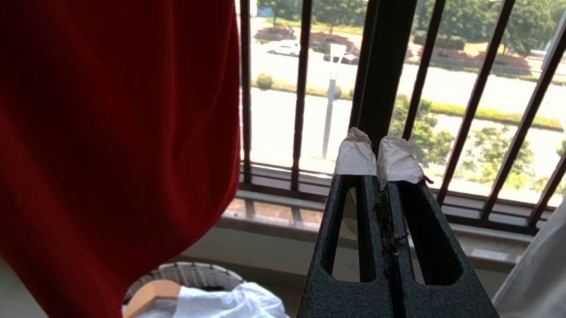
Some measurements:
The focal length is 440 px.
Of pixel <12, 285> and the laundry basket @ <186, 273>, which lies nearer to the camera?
The laundry basket @ <186, 273>
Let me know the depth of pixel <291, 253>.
~123.5 centimetres
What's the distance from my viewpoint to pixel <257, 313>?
~81.0 centimetres
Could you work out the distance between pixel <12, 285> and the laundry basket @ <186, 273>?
~66.1 centimetres
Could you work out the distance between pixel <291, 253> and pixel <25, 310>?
~70.9 centimetres
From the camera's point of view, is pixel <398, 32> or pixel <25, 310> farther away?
Pixel <25, 310>
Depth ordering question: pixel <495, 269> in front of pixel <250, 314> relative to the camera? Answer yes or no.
No
